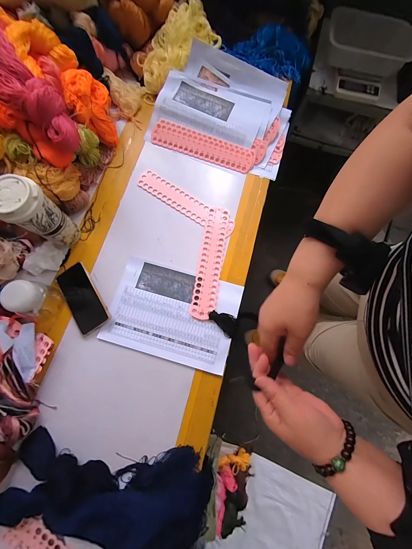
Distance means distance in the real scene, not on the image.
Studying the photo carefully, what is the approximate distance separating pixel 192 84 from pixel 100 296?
65.3cm

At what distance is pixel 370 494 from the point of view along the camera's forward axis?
0.226 metres

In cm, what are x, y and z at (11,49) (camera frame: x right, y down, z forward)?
(-42.1, -48.7, 48.4)

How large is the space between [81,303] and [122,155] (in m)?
0.427

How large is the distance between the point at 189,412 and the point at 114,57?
1014mm

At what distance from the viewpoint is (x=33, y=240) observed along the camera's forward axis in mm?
561

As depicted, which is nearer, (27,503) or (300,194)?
(27,503)

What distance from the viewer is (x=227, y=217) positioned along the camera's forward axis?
59.6cm

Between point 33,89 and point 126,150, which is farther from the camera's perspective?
point 126,150

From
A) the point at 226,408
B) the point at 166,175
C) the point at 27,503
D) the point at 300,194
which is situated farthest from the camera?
the point at 300,194

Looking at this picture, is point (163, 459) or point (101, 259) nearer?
point (163, 459)

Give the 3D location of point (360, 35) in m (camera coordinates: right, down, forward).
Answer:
(0.585, -0.904, 0.845)

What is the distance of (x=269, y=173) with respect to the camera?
0.643 metres

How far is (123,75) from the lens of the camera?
0.717m

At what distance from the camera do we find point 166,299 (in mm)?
541

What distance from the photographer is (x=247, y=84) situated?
26.41 inches

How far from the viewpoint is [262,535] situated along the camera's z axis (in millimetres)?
1001

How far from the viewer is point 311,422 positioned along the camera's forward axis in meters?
0.259

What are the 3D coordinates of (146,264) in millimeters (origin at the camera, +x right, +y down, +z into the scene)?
(-149, -24, 562)

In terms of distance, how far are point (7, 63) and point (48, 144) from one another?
0.162 meters

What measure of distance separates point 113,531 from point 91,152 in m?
0.811

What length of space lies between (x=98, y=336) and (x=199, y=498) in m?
0.386

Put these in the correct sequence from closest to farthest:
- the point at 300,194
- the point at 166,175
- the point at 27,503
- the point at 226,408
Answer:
the point at 27,503
the point at 166,175
the point at 226,408
the point at 300,194
